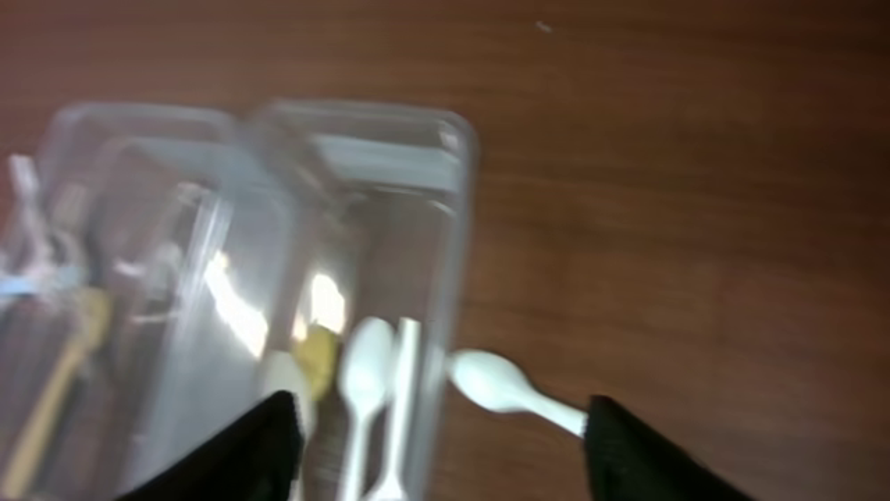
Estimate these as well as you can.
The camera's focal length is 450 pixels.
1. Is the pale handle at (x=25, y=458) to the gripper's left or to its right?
left
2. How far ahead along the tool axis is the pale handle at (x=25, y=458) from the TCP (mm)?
approx. 162 mm
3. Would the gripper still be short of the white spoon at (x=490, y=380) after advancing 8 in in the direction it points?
no
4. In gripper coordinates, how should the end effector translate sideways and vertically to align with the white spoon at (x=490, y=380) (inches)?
right: 1.2 in; down: 5.0 in
